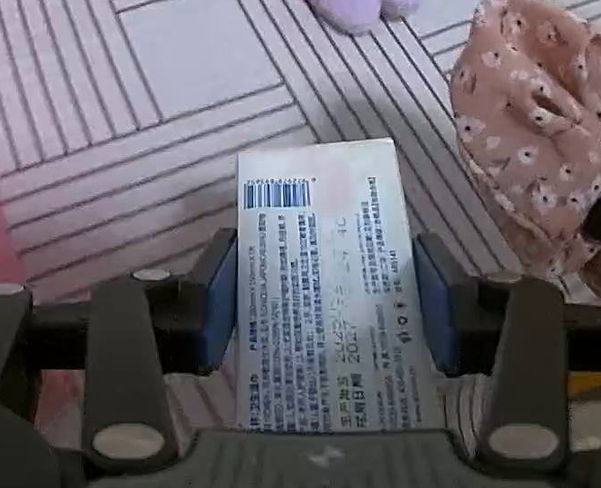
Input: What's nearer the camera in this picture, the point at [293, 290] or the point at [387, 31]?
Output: The point at [293, 290] is closer to the camera.
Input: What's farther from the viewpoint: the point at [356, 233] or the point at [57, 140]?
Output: It would be the point at [57, 140].
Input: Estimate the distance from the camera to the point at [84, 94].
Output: Looks like 25.3 cm.
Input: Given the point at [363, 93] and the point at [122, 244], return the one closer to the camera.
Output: The nearer one is the point at [122, 244].
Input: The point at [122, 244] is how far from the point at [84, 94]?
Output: About 6.6 cm apart.
